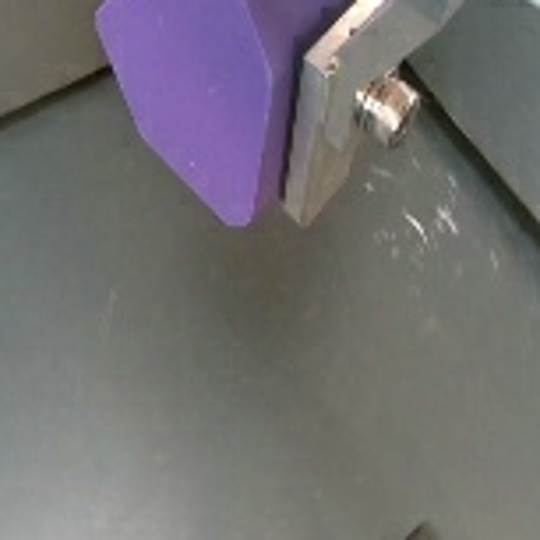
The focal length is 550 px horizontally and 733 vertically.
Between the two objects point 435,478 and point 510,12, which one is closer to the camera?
point 435,478

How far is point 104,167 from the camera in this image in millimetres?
254

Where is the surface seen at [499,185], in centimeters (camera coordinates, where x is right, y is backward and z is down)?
(10.9, -27.7, -3.1)

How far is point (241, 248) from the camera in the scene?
0.25 m

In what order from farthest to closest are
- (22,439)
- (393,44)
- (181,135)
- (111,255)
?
(111,255), (22,439), (181,135), (393,44)

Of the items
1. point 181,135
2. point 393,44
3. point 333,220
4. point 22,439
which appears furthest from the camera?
point 333,220

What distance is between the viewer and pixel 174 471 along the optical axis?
20.9 centimetres

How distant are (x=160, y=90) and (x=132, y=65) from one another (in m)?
0.01

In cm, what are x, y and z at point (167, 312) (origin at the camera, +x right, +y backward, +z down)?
(-4.3, -23.2, 1.3)

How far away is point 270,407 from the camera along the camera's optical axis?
0.22 meters

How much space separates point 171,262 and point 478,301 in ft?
0.44

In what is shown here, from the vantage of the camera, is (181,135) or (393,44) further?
(181,135)

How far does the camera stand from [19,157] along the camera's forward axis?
0.25 metres

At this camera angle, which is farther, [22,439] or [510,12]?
[510,12]

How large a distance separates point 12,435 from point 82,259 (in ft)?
0.20

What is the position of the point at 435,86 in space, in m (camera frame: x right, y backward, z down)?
(0.082, -0.280, -0.069)

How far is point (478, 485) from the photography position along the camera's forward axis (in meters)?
0.22

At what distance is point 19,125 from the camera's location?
25.7 centimetres

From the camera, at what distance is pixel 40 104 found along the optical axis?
0.862 feet

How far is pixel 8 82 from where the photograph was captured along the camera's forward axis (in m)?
0.25

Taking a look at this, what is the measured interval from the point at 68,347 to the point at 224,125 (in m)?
0.13

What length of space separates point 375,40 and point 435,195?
184mm
